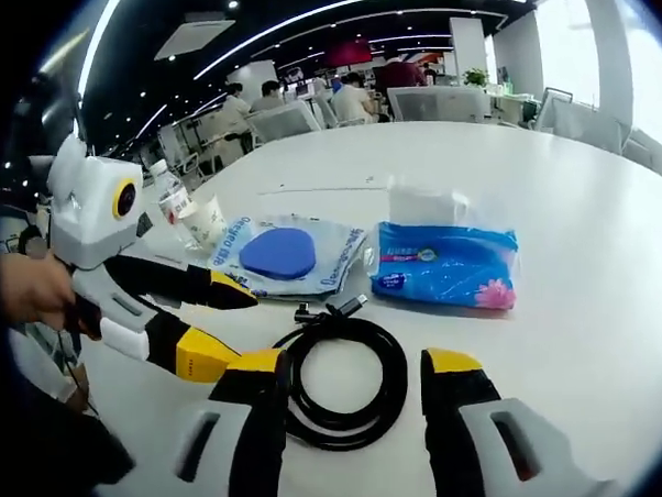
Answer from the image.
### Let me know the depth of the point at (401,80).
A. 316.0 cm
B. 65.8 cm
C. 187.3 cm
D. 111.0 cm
C.

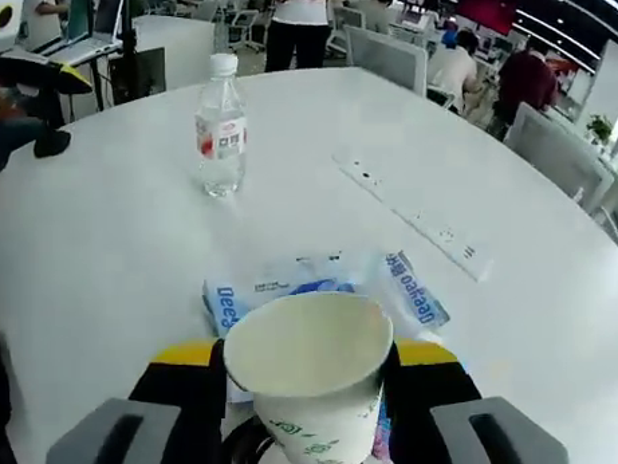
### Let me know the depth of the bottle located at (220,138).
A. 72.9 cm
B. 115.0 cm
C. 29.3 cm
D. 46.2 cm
C.

